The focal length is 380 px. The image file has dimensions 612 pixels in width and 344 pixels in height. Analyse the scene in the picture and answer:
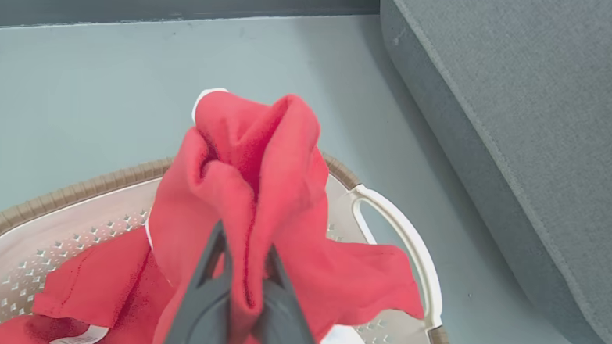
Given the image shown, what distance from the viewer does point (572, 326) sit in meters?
0.39

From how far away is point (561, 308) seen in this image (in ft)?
1.29

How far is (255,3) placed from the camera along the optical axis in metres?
0.58

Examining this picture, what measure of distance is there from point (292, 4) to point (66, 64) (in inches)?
13.55

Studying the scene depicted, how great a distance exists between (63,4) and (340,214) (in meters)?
0.43

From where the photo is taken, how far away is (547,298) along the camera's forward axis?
407mm

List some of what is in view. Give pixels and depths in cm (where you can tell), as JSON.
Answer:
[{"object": "grey seat", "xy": [581, 114], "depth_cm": 36.7}, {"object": "bright red garment", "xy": [252, 167]}, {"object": "dark skirting board", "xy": [49, 8], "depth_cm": 44.1}]

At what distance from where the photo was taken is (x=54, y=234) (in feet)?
0.78

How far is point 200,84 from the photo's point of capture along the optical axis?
1.576 feet

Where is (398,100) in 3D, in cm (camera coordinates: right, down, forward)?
(13.4, -10.3, 60.2)

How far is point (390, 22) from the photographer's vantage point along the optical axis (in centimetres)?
55.0

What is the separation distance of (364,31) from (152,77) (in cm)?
35.0

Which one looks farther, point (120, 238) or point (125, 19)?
point (125, 19)

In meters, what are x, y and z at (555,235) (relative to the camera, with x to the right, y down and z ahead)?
(0.235, 0.062, 0.390)

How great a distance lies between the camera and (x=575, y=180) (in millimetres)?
373

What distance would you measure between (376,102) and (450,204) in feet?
0.58

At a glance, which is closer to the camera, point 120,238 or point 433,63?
point 120,238
